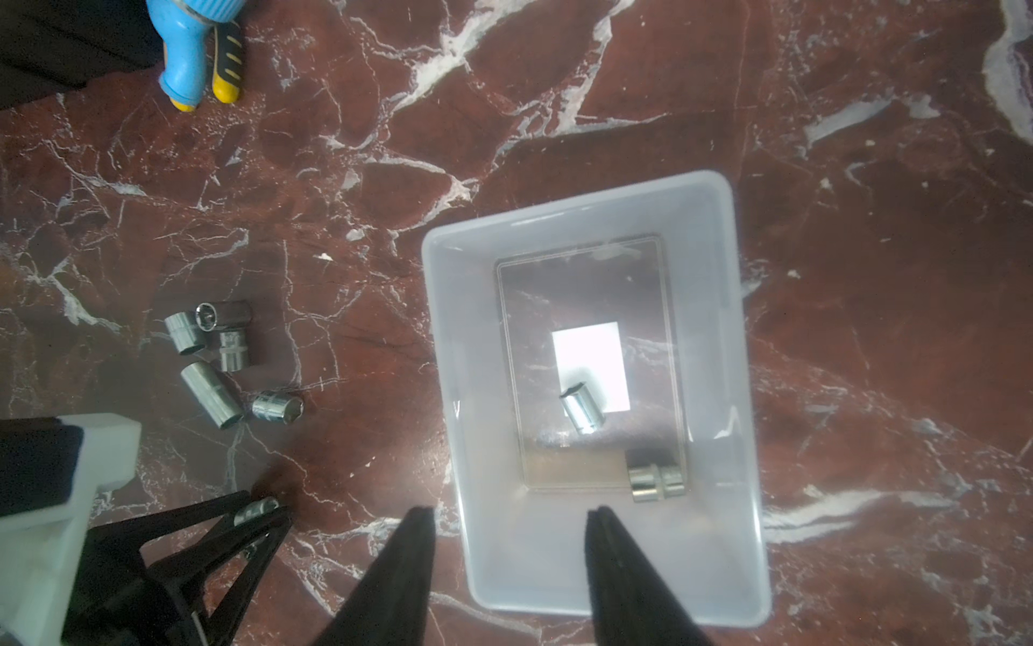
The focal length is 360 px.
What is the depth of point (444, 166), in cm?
21.4
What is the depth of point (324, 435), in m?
0.250
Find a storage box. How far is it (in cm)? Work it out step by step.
Position in the image: (737, 335)
Endpoints: (448, 425), (750, 396)
Size in pixels = sqrt((750 - 448)**2 + (425 - 396)**2) = 303 px
Actual size ~ 10.9 cm
Depth = focal length * actual size / size in pixels = 360 * 10.9 / 303 = 13.0 cm
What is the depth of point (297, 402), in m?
0.246
